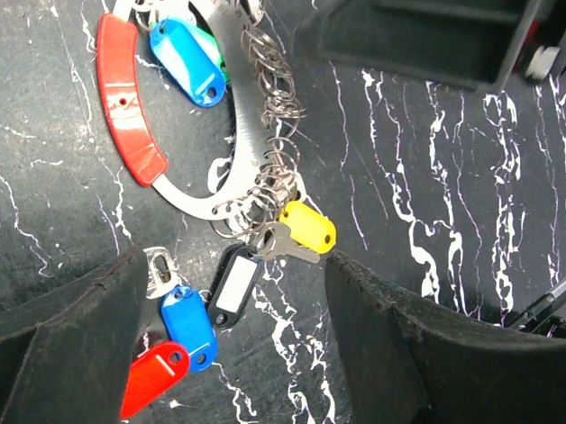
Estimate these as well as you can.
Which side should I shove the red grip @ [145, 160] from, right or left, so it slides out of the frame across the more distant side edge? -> left
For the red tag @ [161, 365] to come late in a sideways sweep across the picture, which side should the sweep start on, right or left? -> right
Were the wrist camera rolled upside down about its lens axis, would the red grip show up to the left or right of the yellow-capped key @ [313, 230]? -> right
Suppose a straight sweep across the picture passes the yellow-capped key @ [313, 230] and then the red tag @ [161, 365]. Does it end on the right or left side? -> left
